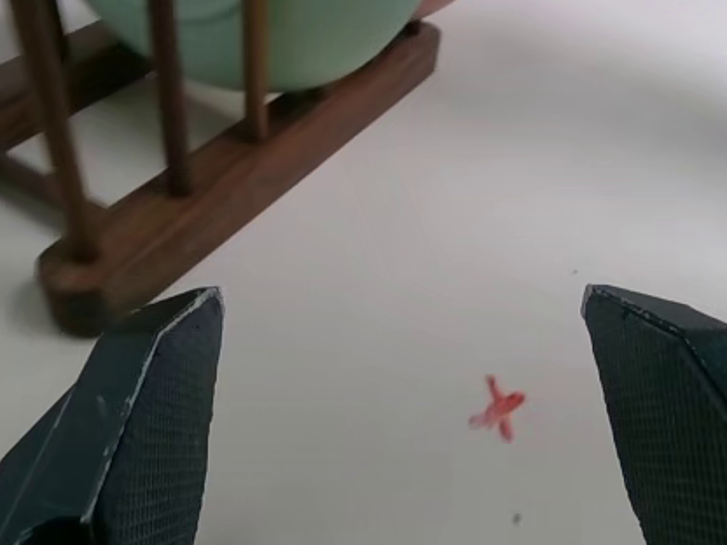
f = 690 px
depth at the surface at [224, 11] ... 22.4 centimetres
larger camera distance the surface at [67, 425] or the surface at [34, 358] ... The surface at [34, 358]
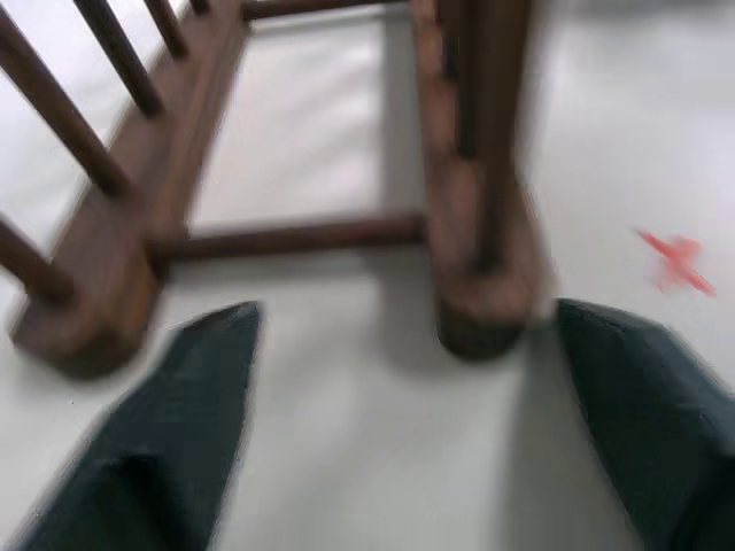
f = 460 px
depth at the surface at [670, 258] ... 11.2 centimetres
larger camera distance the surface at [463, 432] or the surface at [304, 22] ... The surface at [304, 22]
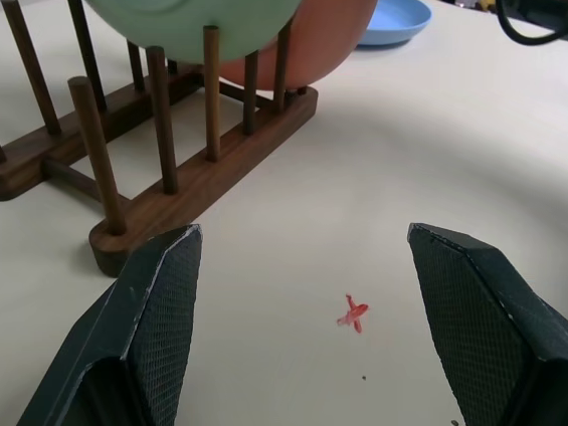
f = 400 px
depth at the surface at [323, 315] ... 19.4 centimetres
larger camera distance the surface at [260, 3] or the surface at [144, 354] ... The surface at [260, 3]
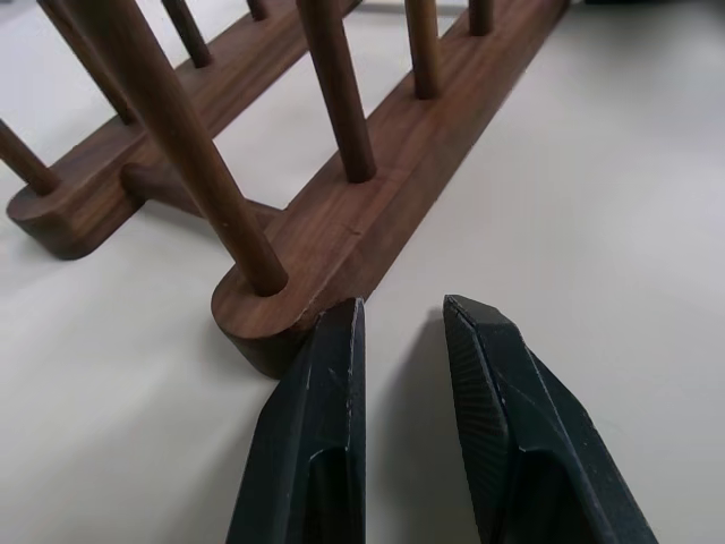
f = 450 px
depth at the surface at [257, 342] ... 9.6 centimetres
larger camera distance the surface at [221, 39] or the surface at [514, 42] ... The surface at [221, 39]
